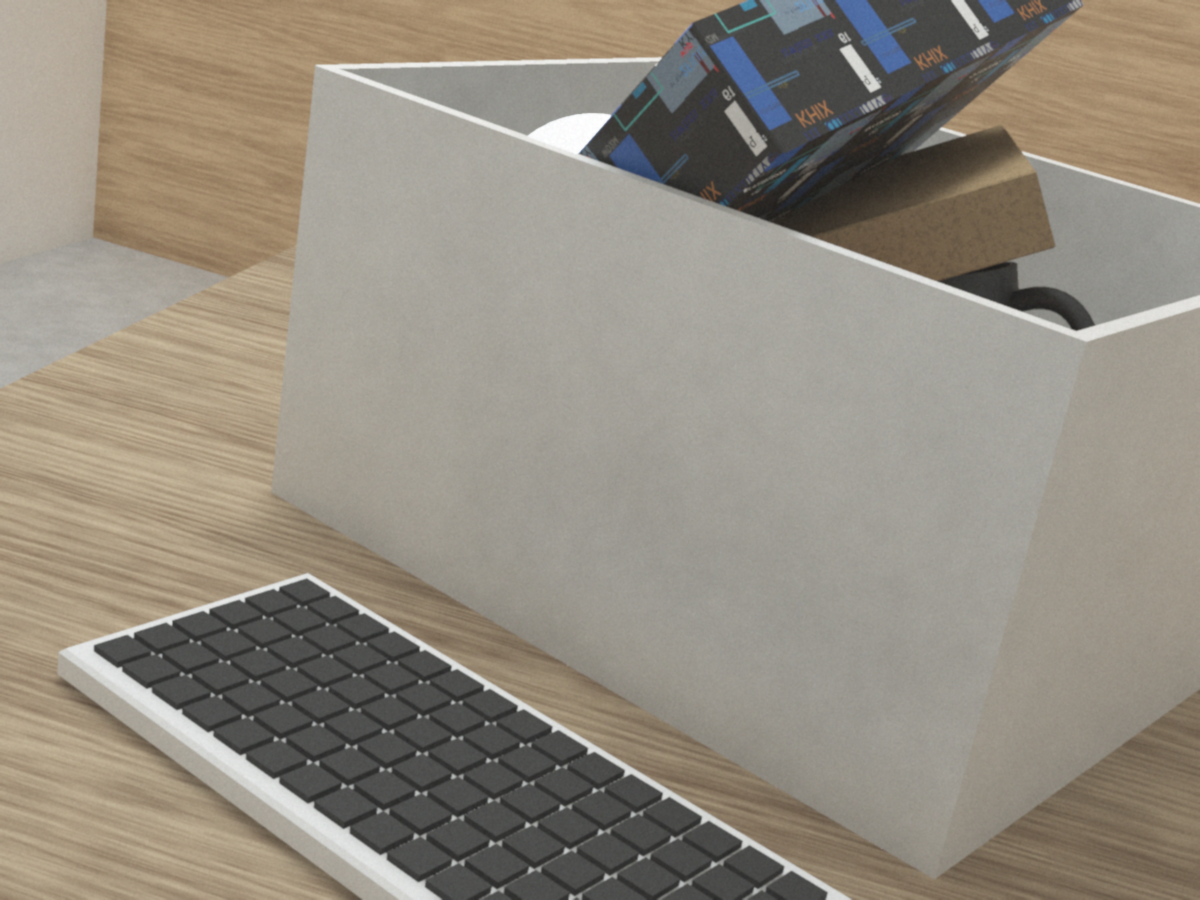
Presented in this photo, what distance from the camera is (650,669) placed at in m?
0.745

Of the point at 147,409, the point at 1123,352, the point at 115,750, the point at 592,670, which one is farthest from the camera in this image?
the point at 147,409

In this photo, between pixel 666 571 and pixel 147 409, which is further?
pixel 147 409

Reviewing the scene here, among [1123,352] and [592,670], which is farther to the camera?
[592,670]

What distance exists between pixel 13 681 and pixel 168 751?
81 millimetres

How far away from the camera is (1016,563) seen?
62.0 cm

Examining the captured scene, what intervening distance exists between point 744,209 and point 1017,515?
7.15 inches

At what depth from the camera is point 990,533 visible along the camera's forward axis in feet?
2.051

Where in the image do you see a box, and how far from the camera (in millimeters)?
(812, 93), 678 millimeters

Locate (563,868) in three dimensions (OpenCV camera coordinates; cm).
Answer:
(-1.3, 14.6, 60.7)

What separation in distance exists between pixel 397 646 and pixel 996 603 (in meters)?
0.252

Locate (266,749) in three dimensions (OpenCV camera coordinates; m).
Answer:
(-0.124, 0.111, 0.645)

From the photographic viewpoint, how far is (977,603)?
634mm

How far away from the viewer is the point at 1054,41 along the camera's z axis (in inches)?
127.90

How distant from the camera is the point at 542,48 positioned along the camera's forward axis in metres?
3.630

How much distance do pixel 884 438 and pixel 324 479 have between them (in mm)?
326

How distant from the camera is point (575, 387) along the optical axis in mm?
743

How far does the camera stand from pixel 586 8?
3570mm
